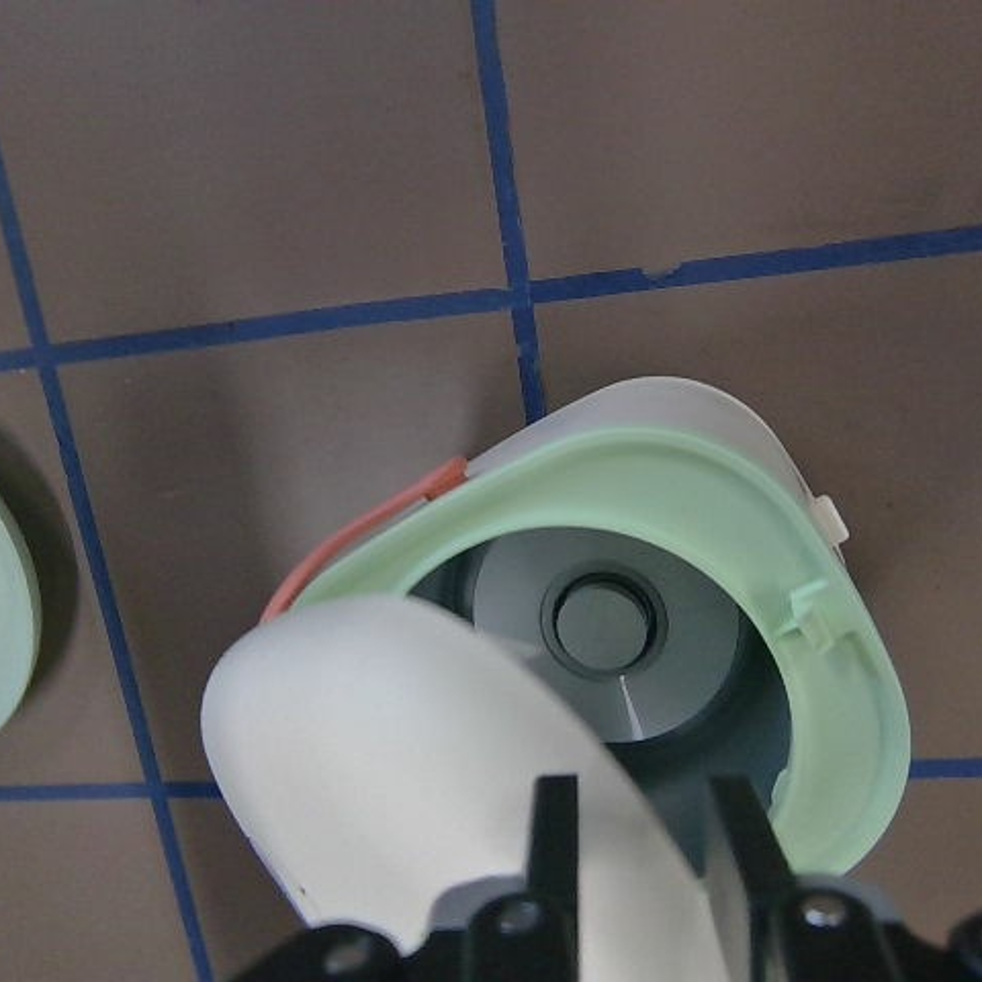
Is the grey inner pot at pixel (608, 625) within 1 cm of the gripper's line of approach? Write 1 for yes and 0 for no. 0
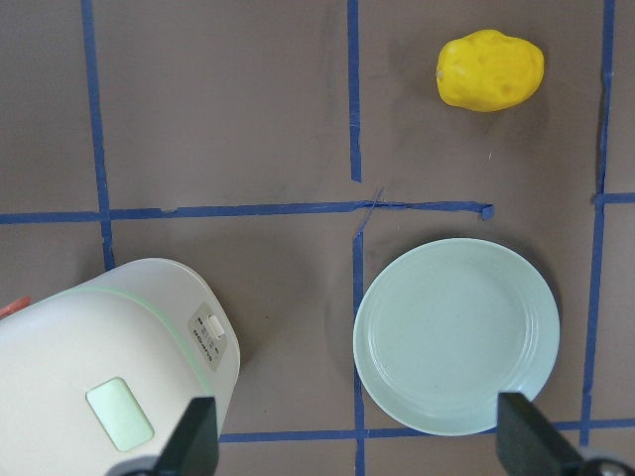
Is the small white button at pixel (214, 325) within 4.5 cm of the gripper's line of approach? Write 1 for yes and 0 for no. 0
